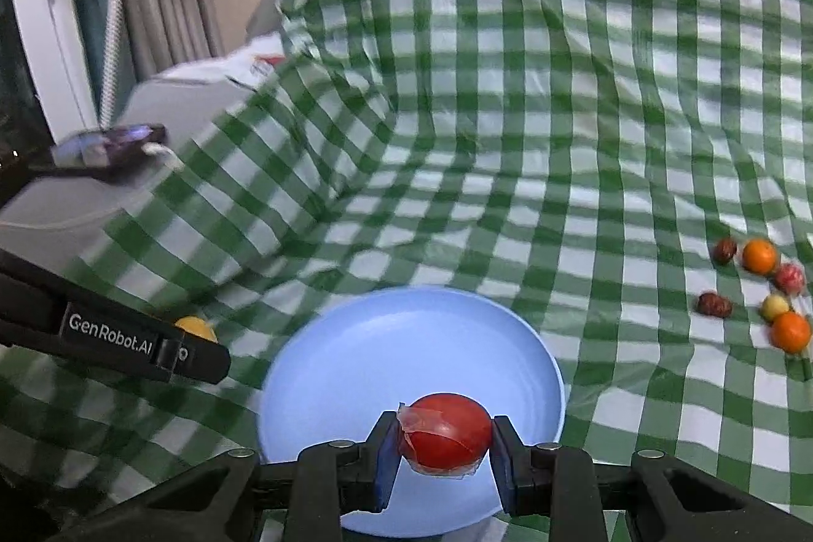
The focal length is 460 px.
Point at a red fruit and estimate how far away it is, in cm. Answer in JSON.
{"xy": [445, 440], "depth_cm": 12.7}
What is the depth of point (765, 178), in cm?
43.4
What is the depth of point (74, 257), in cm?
26.0
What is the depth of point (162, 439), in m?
0.284
